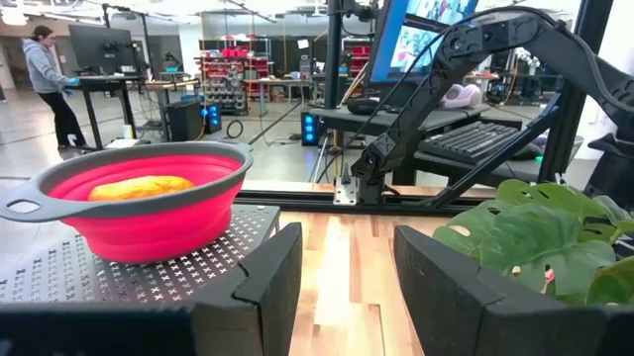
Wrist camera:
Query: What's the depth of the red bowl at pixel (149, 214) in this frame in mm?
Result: 254mm.
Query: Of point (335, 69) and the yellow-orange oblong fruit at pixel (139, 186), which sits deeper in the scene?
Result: Point (335, 69).
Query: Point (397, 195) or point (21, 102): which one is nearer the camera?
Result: Point (397, 195).
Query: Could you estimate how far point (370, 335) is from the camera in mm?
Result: 393mm.
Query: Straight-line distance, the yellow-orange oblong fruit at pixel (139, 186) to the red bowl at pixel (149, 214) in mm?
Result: 108mm.
